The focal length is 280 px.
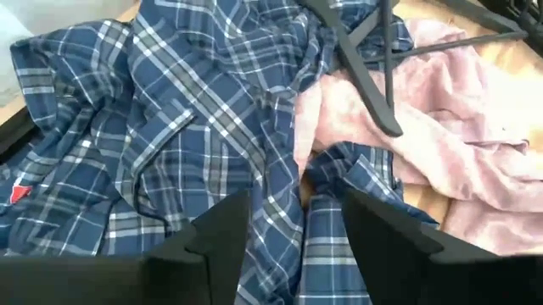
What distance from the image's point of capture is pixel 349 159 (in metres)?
0.313

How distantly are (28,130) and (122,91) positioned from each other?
0.287ft

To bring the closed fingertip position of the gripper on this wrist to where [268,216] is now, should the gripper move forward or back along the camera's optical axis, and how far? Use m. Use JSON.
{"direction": "forward", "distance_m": 0.137}

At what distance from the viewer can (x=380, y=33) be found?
0.393 m

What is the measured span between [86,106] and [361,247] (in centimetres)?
26.9

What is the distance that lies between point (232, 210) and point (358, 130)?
0.283 m

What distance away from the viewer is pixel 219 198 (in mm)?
253

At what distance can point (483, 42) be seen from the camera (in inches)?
19.28

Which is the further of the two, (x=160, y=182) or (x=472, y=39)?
(x=472, y=39)

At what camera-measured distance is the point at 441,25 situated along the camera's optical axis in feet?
1.501

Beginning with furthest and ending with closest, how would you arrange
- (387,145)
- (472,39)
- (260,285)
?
(472,39)
(387,145)
(260,285)

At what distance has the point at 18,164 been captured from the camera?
23.6cm

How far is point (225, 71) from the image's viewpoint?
269 millimetres

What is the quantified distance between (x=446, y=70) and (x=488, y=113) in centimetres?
8.3

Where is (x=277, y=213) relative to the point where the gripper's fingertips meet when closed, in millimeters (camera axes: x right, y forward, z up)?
(-7, 140, -34)

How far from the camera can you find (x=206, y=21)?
0.898 ft

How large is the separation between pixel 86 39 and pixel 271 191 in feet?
0.723

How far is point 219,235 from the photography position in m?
0.066

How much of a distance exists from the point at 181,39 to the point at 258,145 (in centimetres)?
13.1

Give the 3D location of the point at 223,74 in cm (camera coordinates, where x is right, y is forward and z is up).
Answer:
(-4.9, 26.8, 7.9)

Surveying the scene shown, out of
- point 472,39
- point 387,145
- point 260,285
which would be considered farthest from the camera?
point 472,39

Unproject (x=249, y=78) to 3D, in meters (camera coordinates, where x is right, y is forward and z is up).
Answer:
(-0.024, 0.272, 0.076)

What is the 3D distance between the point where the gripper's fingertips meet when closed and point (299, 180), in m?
0.153

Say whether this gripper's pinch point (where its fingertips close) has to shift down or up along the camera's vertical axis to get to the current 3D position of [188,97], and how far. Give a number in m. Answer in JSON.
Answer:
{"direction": "up", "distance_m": 0.075}

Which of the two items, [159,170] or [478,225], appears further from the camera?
[478,225]

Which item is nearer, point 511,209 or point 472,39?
point 511,209

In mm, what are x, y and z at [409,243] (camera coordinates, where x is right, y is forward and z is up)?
(32, 65, -21)
